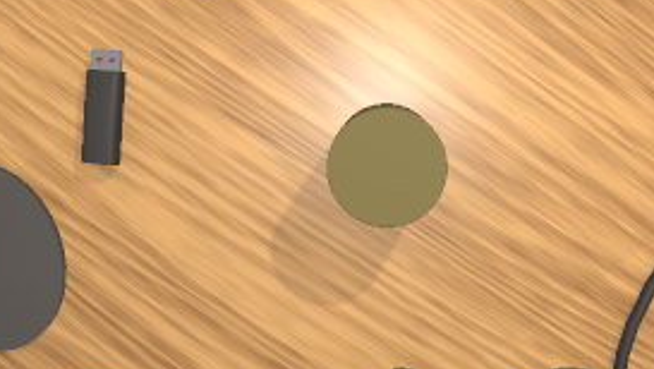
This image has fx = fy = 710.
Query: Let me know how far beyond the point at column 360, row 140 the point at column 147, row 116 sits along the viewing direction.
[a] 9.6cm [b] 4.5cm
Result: [b]
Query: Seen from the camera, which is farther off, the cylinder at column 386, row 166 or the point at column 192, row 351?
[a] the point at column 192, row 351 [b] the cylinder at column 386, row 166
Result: [a]
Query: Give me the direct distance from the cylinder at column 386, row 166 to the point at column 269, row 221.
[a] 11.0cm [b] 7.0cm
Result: [b]
